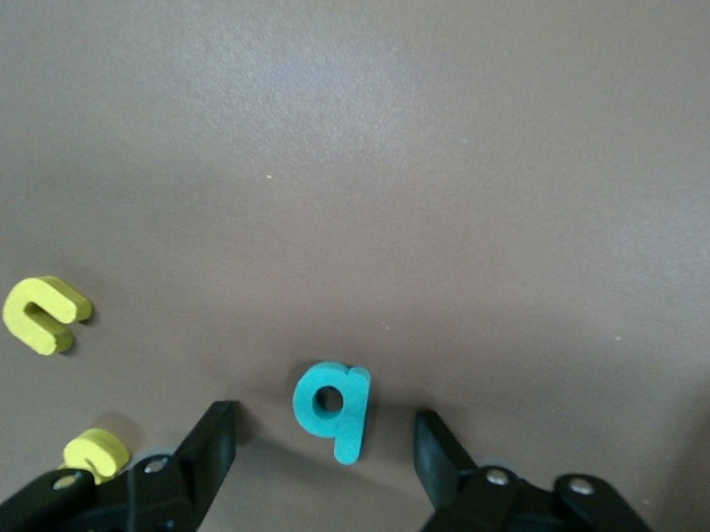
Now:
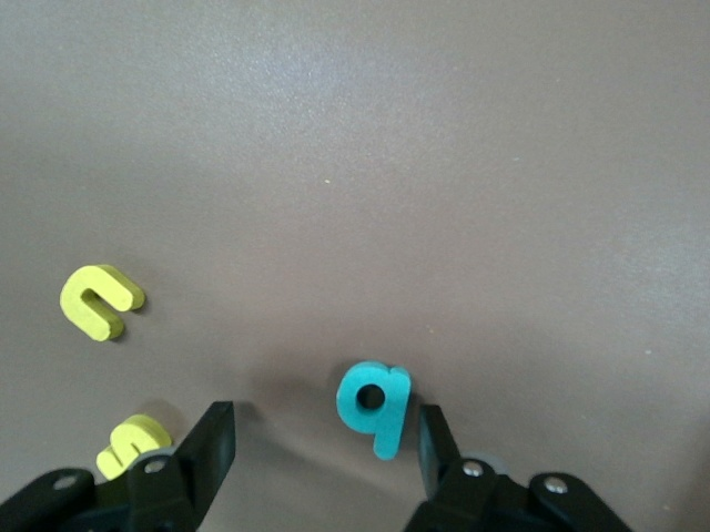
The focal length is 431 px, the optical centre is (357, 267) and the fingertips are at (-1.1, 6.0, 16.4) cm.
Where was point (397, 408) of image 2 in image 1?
[357, 410]
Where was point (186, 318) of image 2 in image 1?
[135, 327]
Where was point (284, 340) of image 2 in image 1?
[237, 345]
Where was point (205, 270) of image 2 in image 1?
[151, 277]
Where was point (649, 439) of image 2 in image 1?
[624, 430]
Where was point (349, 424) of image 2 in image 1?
[307, 428]
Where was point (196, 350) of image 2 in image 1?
[148, 359]
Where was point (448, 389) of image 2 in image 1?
[409, 387]
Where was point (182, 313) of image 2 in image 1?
[130, 321]
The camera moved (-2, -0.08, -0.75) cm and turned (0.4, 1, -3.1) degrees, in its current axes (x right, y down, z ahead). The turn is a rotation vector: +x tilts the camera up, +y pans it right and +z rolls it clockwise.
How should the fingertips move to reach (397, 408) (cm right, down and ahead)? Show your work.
In image 1: (357, 410)
Lens distortion: small
With the camera's turn undone = (357, 410) rotated by (-0.4, -1, 3.1) degrees = (342, 413)
Shift in x = 342 - 397 = -55 px
Pixels from centre = 342 - 357 = -15 px
Depth = (focal length * move right - pixels from centre * move ahead) / shift = (431 * (-2) - (-15) * (-0.75)) / (-55) = (-862 - 11.25) / (-55) = -873.25 / (-55) = 15.9 cm
Right of the camera = (x - centre x) * depth / focal length = (397 - 357) * 15.9 / 431 = 1.5 cm
Down from the camera = (y - centre y) * depth / focal length = (408 - 267) * 15.9 / 431 = 5.2 cm
Offset = (right, down, depth) - fingertips = (1.5, 5.2, 15.9) - (-1.1, 6.0, 16.4) = (2.6, -0.8, -0.5) cm
Between the fingers? maybe
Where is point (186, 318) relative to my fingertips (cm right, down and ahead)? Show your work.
In image 1: (135, 327)
Lens distortion: small
With the camera's turn undone = (135, 327) rotated by (-0.4, -1, 3.1) degrees = (122, 318)
Shift in x = 122 - 186 = -64 px
Pixels from centre = 122 - 357 = -235 px
Depth = (focal length * move right - pixels from centre * move ahead) / shift = (431 * (-2) - (-235) * (-0.75)) / (-64) = (-862 - 176.25) / (-64) = -1038.25 / (-64) = 16.2 cm
Right of the camera = (x - centre x) * depth / focal length = (186 - 357) * 16.2 / 431 = -6.4 cm
Down from the camera = (y - centre y) * depth / focal length = (318 - 267) * 16.2 / 431 = 1.9 cm
Offset = (right, down, depth) - fingertips = (-6.4, 1.9, 16.2) - (-1.1, 6.0, 16.4) = (-5.3, -4.1, -0.2) cm
Between the fingers? no
